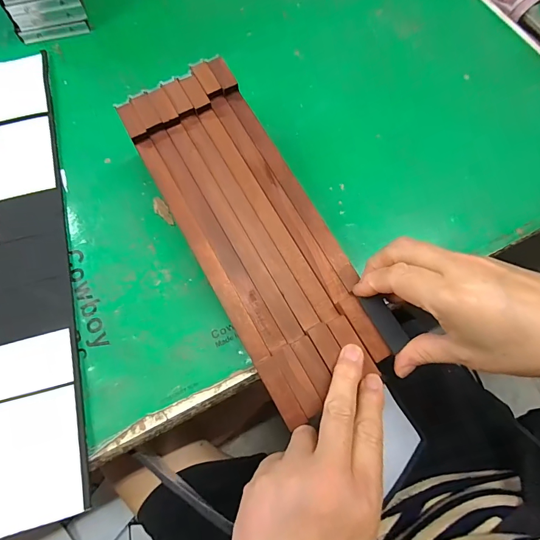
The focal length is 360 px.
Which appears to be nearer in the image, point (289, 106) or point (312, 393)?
point (312, 393)

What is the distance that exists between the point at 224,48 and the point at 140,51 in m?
0.10

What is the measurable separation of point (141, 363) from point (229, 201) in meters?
0.16

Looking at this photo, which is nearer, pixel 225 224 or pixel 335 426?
pixel 335 426

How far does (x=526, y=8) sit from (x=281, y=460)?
580 millimetres

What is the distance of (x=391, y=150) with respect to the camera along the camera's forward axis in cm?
39.2

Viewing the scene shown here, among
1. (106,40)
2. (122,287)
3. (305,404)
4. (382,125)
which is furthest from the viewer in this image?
(106,40)

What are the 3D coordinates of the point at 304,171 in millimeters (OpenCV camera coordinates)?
(36, -101, 377)

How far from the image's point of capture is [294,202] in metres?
0.31

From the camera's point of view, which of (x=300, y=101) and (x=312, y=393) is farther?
(x=300, y=101)

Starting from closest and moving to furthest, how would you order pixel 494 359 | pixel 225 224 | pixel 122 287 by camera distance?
pixel 494 359 → pixel 225 224 → pixel 122 287

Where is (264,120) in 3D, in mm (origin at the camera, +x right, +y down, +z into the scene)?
(-6, -163, 399)

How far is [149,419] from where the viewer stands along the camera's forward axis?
0.30 m

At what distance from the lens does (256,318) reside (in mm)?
282

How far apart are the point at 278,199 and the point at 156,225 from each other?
130 mm

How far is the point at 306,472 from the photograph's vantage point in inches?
8.29

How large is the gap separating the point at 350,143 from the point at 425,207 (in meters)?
0.10

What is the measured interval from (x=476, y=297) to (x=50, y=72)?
0.50 m

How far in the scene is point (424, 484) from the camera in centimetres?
34.3

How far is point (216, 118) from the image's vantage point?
0.32 m

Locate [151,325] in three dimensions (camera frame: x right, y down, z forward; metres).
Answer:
(-0.107, 0.050, 0.329)

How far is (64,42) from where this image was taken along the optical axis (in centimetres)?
44.5

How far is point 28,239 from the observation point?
1.164ft
